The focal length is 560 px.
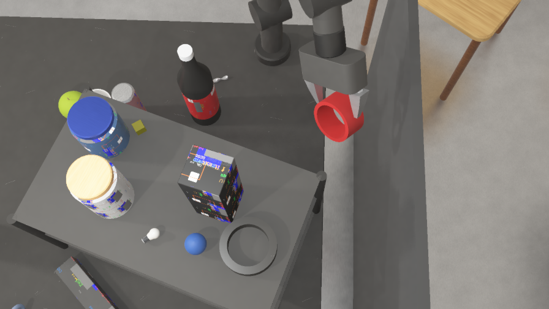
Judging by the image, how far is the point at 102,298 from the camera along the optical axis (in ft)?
4.020

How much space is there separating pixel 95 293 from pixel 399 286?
2.129 ft

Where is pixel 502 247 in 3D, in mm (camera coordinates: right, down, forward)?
(796, 324, 1971)

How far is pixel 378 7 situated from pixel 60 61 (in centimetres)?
134.3

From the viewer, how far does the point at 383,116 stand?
1.382 meters

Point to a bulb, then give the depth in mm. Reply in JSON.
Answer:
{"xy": [151, 235], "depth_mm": 1024}

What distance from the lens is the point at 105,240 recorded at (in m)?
1.041

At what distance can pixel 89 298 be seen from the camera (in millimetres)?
1226

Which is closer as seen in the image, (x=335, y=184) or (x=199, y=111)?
(x=199, y=111)

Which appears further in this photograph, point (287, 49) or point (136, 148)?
point (287, 49)

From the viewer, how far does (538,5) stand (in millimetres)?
2295

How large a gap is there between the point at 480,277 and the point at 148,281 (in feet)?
3.938

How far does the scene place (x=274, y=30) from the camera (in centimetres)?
132.7

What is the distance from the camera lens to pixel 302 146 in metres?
1.376

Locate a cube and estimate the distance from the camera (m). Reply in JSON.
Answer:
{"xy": [139, 127], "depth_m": 1.094}

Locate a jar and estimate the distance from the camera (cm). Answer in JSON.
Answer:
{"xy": [98, 127], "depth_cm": 99.7}

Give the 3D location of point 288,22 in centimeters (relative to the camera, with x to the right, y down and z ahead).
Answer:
(5.6, -53.8, 229.9)

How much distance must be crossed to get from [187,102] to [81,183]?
1.347 feet

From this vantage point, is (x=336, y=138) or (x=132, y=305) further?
(x=132, y=305)

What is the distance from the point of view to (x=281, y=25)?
1.335 meters
